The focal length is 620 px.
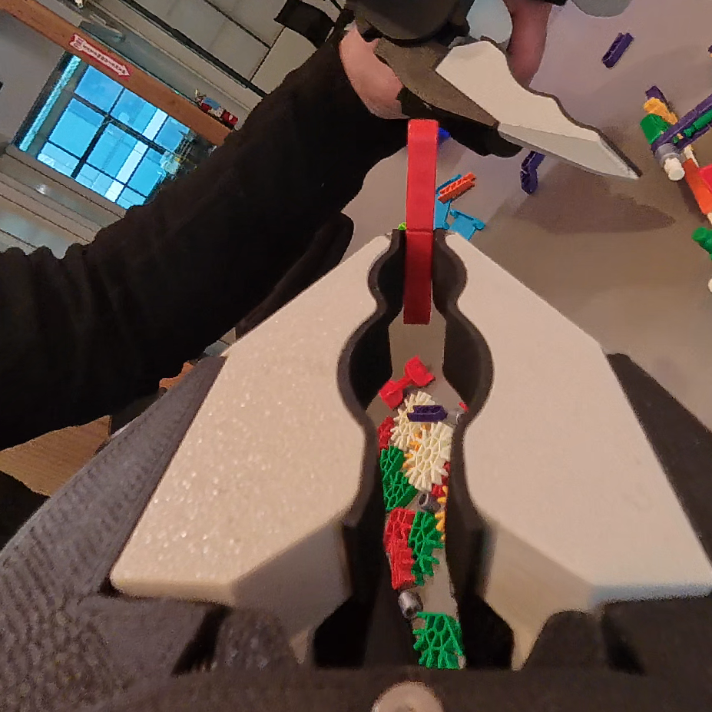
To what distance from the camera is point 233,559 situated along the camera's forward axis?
0.228 feet

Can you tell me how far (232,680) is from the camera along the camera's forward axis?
0.185 feet

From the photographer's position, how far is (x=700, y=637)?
0.194 ft

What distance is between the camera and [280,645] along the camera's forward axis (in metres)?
0.06

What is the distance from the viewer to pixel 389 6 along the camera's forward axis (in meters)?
0.27

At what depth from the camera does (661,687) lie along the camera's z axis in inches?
2.07

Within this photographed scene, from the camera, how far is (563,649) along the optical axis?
0.06 meters

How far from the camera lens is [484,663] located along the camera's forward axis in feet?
0.86
